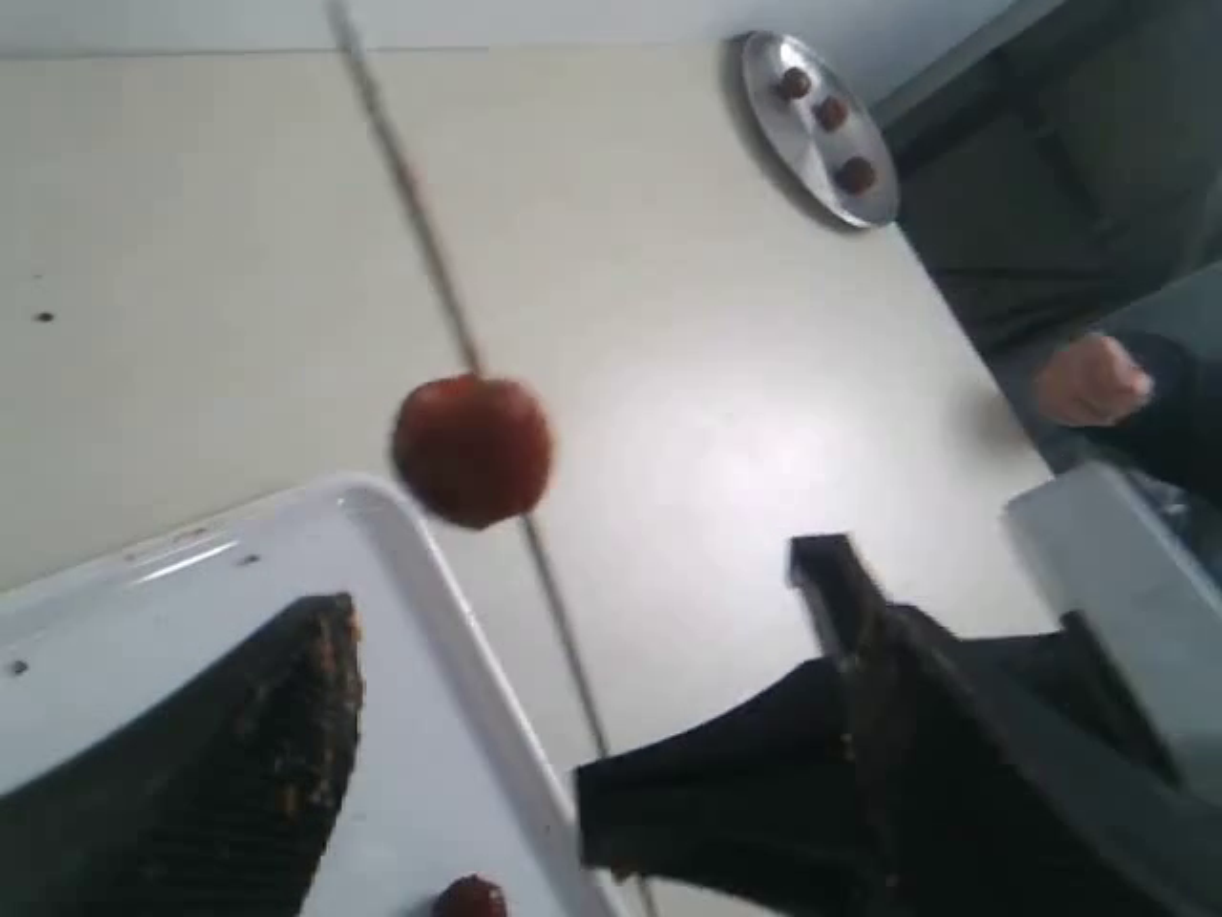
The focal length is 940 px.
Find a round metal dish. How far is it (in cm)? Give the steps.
Position in the image: (812, 125)
Edges: (744, 40), (894, 221)
Apparent size = sqrt((894 - 744)^2 + (221 - 40)^2) = 235 px
Actual size ≈ 20.5 cm
Distance from the camera = focal length * actual size / apparent size = 940 * 20.5 / 235 = 82.0 cm
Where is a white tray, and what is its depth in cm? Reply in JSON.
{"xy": [231, 575], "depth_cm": 35.2}
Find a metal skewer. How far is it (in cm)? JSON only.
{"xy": [411, 191], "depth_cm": 49.2}
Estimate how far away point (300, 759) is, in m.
0.099
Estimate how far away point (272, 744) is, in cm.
9.2
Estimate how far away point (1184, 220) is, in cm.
302.3
